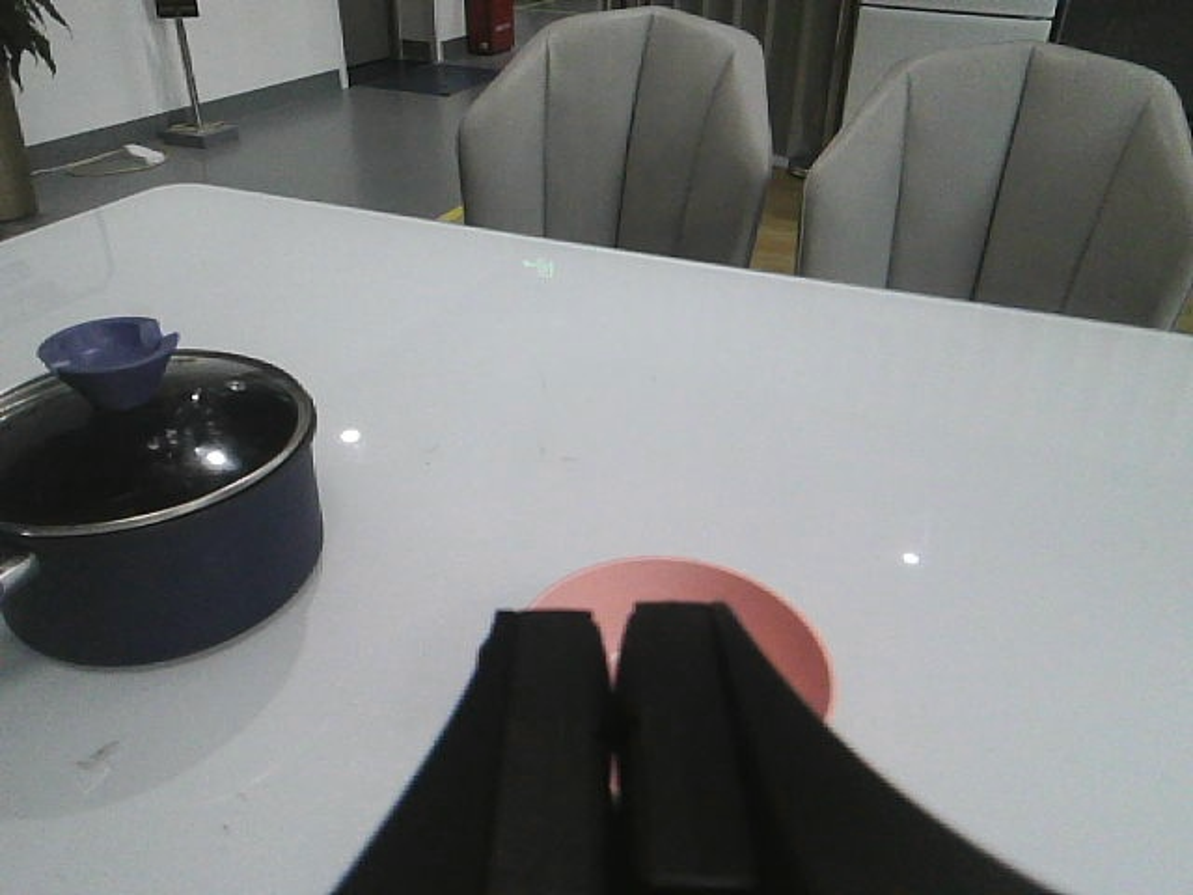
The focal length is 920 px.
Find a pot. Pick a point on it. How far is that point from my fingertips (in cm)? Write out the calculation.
Where the fingertips would meet: pixel (614, 678), depth ≈ 11.7 cm
Pot: pixel (170, 562), depth ≈ 40.3 cm
Forward = object depth - fingertip depth = 40.3 - 11.7 = 28.6 cm
Right of the fingertips ≈ -18.6 cm
Down from the fingertips ≈ 2.7 cm
Straight-line distance = sqrt(forward^2 + right^2 + down^2) = sqrt(28.6^2 + (-18.6)^2 + 2.7^2) = 34.2 cm
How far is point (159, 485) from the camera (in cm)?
41.0
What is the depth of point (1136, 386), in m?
0.72
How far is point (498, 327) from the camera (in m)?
0.78
